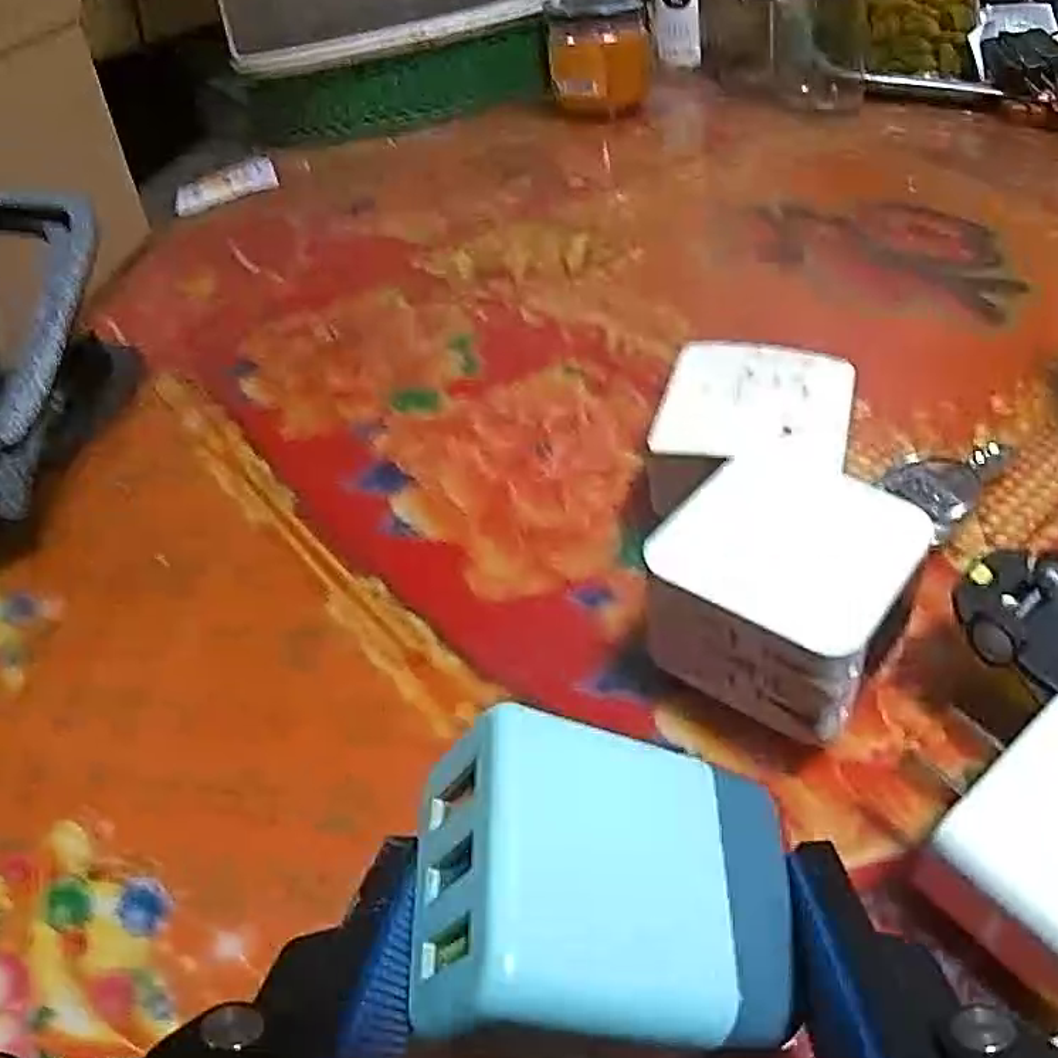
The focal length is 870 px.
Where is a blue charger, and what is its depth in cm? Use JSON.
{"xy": [604, 882], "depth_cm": 9.5}
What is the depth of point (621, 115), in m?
0.48
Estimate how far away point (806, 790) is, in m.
0.17
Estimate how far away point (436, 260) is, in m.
0.35
